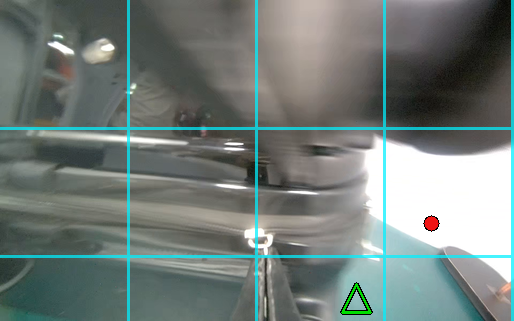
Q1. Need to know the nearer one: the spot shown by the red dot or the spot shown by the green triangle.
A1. The spot shown by the green triangle.

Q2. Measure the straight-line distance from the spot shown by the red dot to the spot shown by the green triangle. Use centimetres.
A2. 34.6 cm.

